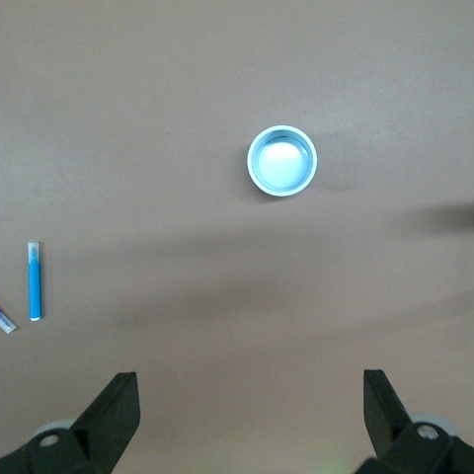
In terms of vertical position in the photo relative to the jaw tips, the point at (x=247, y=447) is further down.
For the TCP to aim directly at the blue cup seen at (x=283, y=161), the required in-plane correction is 1 inch to the right and 5 inches up.
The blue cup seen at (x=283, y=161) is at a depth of 22 inches.
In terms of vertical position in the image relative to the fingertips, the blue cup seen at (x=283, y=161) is further up.
